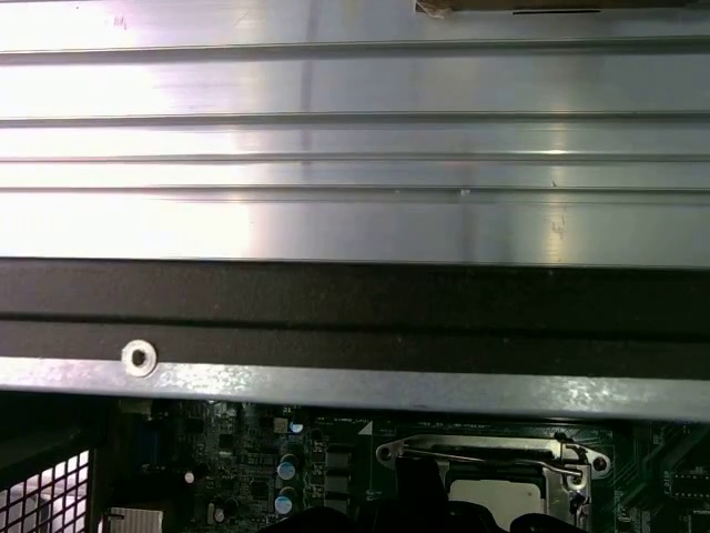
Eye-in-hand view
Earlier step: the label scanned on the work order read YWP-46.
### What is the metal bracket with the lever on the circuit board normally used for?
Holding a processor in place

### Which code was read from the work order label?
YWP-46

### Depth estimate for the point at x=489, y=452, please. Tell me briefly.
Roughly 0.197 m.

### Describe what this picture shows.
A ridged silvery metal surface fills the top, with a black strip and a metal edge below it, and a green circuit board with a processor socket sits at the bottom behind dark gripper parts.

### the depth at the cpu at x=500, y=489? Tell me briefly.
0.195 m from the camera.

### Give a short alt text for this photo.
Computer motherboard beside ridged metal surface

